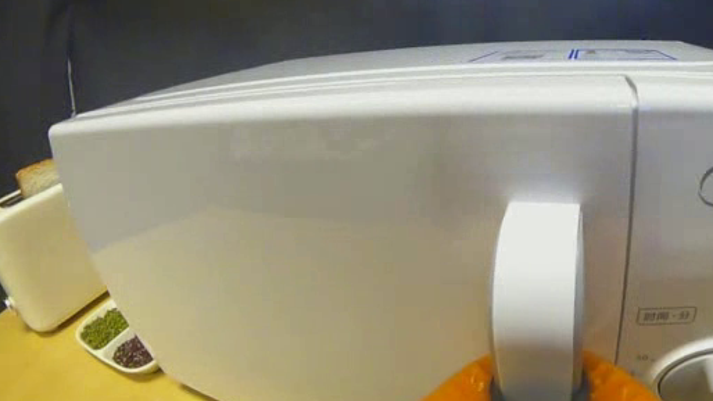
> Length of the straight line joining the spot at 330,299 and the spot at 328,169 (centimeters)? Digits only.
5.4
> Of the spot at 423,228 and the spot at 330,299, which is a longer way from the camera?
spot at 330,299
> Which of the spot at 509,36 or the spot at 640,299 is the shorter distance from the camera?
spot at 640,299
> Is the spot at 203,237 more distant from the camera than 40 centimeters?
No.
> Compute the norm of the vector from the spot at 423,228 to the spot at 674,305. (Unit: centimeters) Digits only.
7.7
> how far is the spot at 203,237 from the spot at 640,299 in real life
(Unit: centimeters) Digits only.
15.7
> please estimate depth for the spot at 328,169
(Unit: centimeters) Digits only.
13.1
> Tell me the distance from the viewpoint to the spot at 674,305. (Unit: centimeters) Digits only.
10.2
